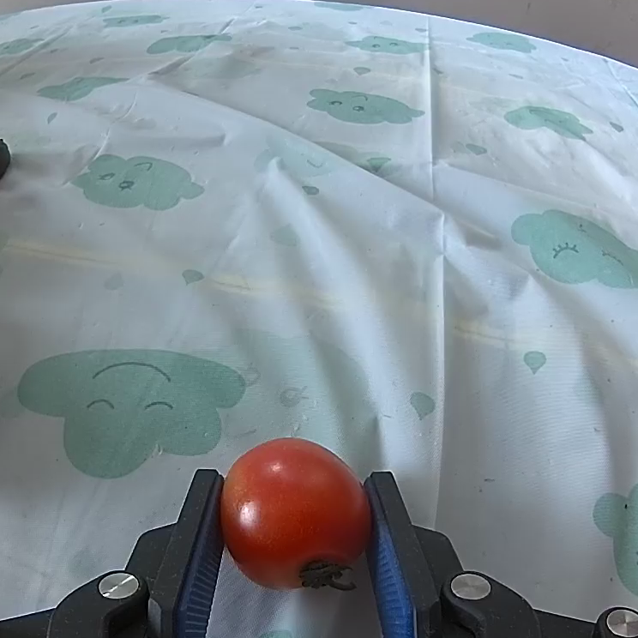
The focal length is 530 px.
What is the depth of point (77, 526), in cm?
12.3
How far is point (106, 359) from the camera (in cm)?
15.7
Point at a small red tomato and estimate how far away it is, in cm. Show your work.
Pixel: (295, 509)
Edge pixels: (219, 513), (370, 513)
Span in the image = 370 - 219 = 151 px
Actual span: about 3.1 cm
Distance from the camera = focal length * actual span / span in the image = 530 * 3.1 / 151 = 10.9 cm
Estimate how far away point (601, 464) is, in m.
0.13
